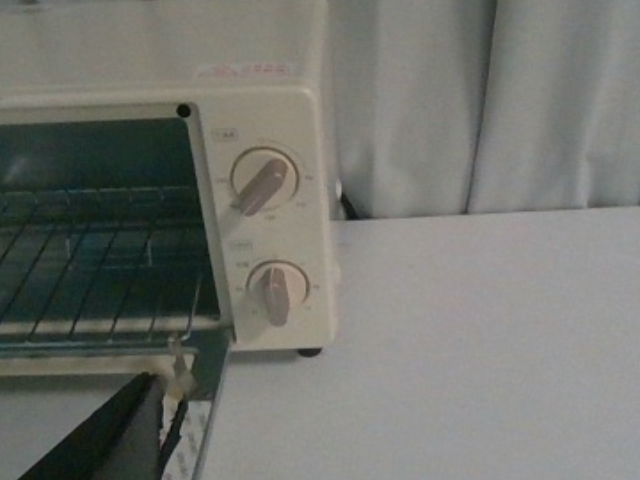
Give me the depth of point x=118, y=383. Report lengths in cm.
48.7 centimetres
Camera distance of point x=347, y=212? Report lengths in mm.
645 millimetres
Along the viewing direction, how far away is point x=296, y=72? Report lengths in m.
0.389 metres
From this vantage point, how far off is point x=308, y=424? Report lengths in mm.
446 millimetres
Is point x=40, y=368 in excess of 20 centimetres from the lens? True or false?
True
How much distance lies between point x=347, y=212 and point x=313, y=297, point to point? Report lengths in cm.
21.7 centimetres
